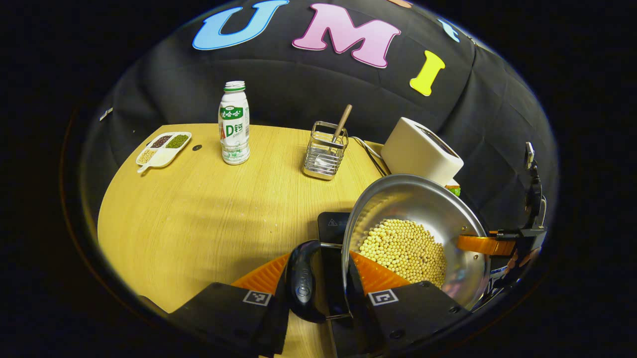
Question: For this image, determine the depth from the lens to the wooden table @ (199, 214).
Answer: I'd estimate 21.6 cm.

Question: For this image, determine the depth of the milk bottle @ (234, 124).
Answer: I'd estimate 25.4 cm.

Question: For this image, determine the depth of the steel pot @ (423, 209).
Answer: I'd estimate 23.3 cm.

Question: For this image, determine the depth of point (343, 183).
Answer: I'd estimate 35.7 cm.

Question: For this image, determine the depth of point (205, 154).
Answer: I'd estimate 32.3 cm.

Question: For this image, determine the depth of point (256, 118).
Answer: I'd estimate 52.2 cm.

